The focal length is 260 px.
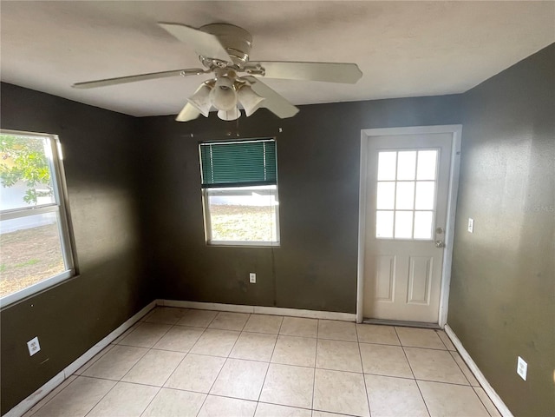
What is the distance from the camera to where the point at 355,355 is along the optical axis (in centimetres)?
234

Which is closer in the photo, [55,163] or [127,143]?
[55,163]

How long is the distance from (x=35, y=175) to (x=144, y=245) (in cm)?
134

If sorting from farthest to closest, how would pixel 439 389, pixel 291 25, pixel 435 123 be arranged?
pixel 435 123, pixel 439 389, pixel 291 25

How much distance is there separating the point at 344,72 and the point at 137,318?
323 centimetres

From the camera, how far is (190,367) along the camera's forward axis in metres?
2.26

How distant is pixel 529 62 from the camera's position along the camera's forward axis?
153 cm

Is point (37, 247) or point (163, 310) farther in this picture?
point (163, 310)

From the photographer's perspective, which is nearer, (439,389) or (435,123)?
(439,389)

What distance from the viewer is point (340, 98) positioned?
7.93 ft

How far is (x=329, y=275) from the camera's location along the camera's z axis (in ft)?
9.28

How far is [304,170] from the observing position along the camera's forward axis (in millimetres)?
2701

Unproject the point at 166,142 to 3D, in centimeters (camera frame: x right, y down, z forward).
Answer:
(-125, -74, 296)

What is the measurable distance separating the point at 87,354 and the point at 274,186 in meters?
2.32

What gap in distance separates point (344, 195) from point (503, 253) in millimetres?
1298

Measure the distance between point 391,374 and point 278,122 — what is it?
97.3 inches

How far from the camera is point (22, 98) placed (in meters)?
1.86

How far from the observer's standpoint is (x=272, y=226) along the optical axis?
2908mm

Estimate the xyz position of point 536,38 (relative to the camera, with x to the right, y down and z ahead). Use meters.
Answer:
(1.30, -0.85, 1.31)

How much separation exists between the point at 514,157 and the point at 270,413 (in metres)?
2.33

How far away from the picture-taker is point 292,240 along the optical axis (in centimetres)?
285

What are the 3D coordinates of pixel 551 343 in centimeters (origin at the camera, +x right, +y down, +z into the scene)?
(145, 71, 138)

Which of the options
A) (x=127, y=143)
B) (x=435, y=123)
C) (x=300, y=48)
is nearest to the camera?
(x=300, y=48)
